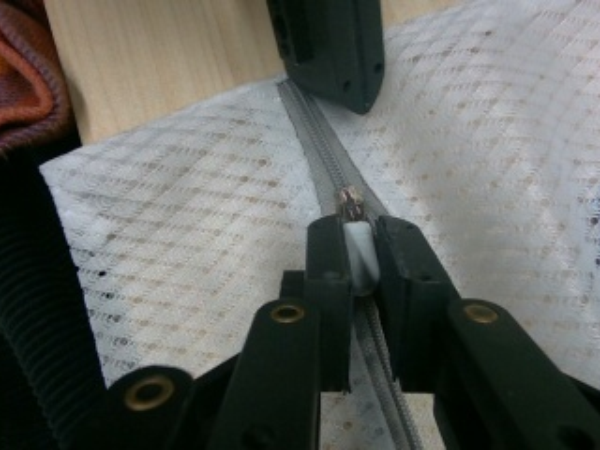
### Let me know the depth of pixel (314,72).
10.7 cm.

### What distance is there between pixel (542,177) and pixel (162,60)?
11.8 cm.

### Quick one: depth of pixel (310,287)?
7.2 cm.

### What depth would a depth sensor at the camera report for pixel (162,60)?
13.0 cm.

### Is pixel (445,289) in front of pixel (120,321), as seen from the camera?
Yes.

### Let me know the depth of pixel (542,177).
10.6 cm.

